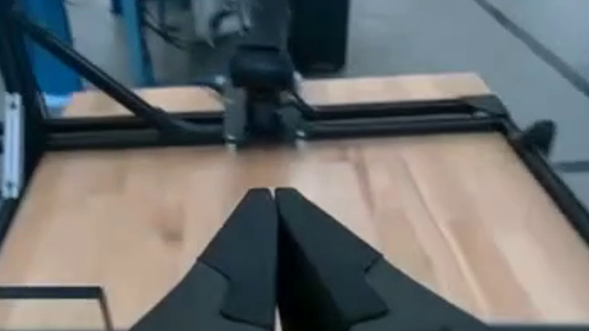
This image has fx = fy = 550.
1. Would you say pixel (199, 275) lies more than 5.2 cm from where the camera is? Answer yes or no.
yes
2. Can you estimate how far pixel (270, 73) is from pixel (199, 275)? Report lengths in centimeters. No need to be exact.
My estimate is 73 cm.
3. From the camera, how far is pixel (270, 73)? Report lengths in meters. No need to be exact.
The camera is 0.79 m from pixel (270, 73).
